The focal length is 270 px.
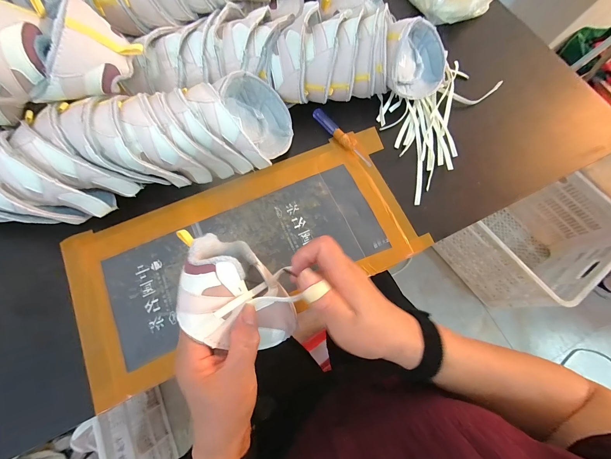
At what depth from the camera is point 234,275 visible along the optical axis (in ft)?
0.797

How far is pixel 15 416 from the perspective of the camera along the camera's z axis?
13.77 inches

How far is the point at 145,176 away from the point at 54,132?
0.302 feet

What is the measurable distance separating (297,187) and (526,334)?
1.210 m

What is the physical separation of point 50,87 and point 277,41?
0.257 metres

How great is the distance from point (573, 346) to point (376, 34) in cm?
138.2

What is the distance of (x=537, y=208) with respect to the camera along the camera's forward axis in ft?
3.599

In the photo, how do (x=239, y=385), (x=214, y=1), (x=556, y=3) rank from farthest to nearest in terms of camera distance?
(x=556, y=3)
(x=214, y=1)
(x=239, y=385)

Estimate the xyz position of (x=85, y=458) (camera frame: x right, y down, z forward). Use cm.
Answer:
(-64.9, 67.2, 78.5)

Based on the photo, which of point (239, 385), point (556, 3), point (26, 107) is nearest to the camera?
point (239, 385)

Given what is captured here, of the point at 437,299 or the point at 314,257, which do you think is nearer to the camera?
the point at 314,257

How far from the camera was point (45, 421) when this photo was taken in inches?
14.55

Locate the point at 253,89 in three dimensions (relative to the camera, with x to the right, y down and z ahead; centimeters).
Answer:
(-7.2, -19.6, 37.3)

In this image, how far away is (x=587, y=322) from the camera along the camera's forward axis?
1.070 m

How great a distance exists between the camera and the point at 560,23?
1.025 metres

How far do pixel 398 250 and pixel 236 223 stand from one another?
0.728 ft

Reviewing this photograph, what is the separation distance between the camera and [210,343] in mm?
233

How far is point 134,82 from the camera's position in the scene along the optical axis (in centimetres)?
33.9

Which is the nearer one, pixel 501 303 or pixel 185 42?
pixel 185 42

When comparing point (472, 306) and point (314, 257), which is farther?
point (472, 306)

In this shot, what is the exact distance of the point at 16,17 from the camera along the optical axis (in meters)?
0.253

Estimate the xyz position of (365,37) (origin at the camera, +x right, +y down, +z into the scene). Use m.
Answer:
(0.081, -0.258, 0.359)

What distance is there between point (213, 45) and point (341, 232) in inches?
11.33
